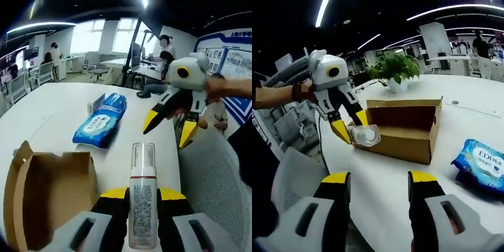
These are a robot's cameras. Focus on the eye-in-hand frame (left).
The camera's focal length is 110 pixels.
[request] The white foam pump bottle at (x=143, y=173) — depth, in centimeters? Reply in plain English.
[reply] The camera is separated from the white foam pump bottle at (x=143, y=173) by 10.0cm.
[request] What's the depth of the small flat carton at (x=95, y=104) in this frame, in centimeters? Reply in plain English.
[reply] The z-distance from the camera to the small flat carton at (x=95, y=104) is 44.3cm.
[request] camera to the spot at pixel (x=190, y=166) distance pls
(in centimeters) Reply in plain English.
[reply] From where the picture was taken, the spot at pixel (x=190, y=166) is about 29.1cm away.
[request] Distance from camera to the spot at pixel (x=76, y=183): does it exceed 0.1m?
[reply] yes
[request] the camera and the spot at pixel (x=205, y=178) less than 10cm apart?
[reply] no
